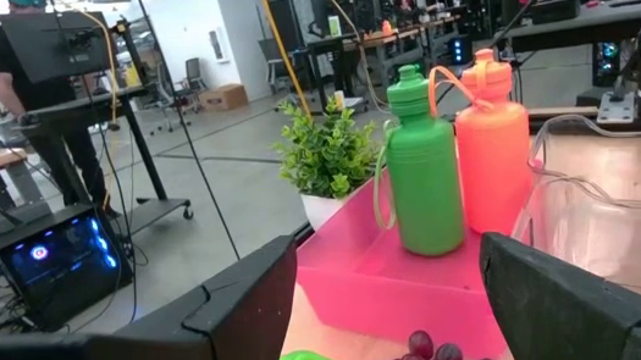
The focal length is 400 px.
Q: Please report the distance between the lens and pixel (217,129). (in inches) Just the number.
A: 199.2
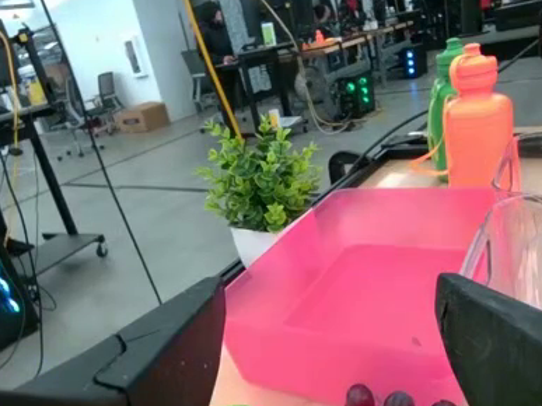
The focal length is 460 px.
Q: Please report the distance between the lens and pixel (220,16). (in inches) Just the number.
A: 175.1
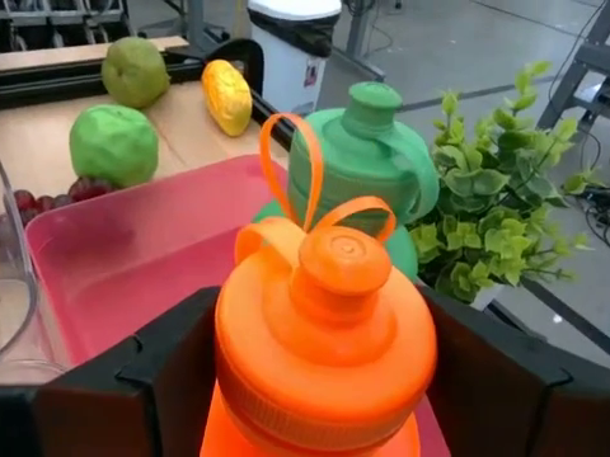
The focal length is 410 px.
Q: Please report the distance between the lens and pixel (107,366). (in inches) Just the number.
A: 2.4
